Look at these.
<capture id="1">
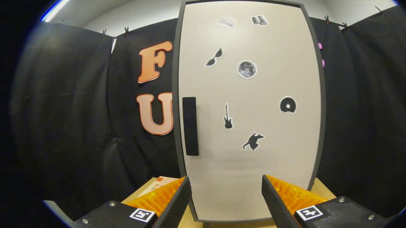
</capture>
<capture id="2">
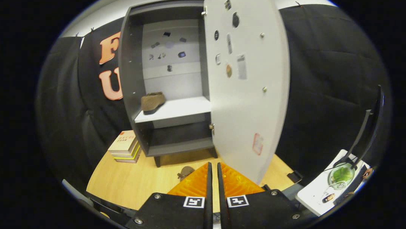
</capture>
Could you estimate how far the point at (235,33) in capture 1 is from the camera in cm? 29.6cm
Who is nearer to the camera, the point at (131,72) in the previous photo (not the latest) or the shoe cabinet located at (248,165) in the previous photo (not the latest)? the shoe cabinet located at (248,165) in the previous photo (not the latest)
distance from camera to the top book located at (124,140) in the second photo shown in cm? 61.3cm
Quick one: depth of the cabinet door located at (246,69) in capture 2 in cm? 19.4cm
